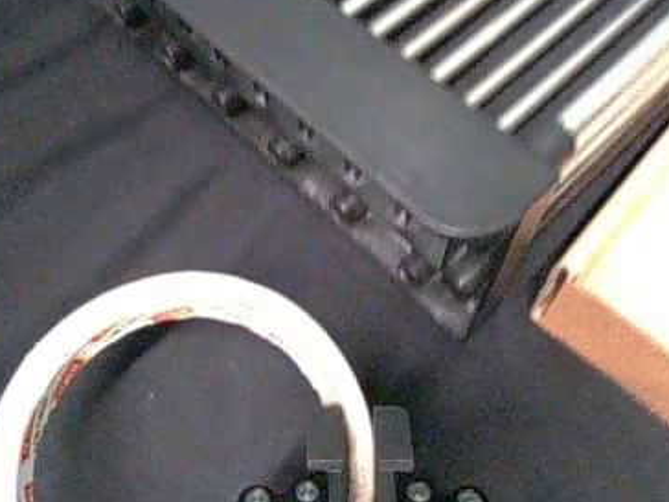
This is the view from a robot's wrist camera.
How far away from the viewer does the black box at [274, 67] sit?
Somewhere near 0.175 m.
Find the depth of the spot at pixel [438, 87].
Its depth is about 0.170 m.
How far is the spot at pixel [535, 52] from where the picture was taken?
That's 0.271 m.
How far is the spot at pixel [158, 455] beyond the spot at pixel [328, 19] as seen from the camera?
About 0.039 m further away.
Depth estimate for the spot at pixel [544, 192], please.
It's 0.156 m away.
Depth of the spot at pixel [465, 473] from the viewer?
Somewhere near 0.215 m.
